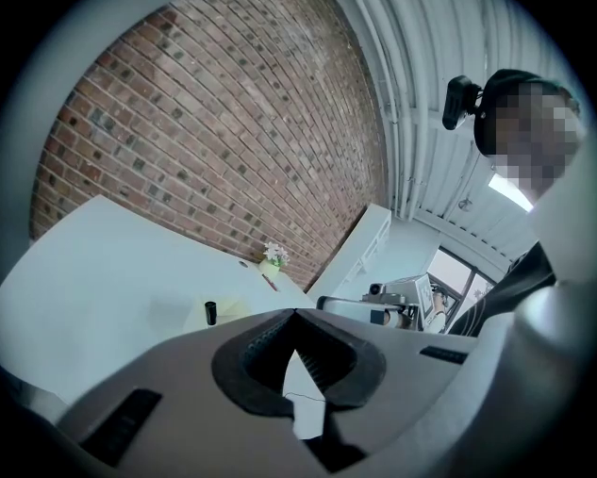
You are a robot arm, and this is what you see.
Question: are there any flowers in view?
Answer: yes, there's a small bunch of flowers near the wall.

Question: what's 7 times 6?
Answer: it's 42

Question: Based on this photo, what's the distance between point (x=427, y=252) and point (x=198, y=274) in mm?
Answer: 3123

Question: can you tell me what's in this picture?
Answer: it's a fisheye view past a gripper into a room with a brick wall, a pale table with a small flower pot, and a person with a blurred face wearing something dark on their head.

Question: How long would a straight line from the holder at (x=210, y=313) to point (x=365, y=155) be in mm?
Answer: 1561

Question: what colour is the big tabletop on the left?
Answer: the tabletop is white.

